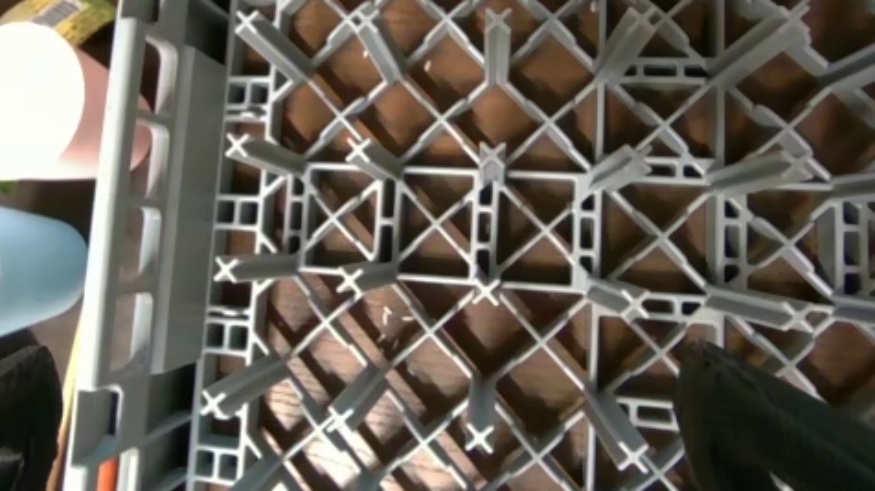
What's the straight-line gap from fingertip to the pale pink cup in cm? Number only.
26.0
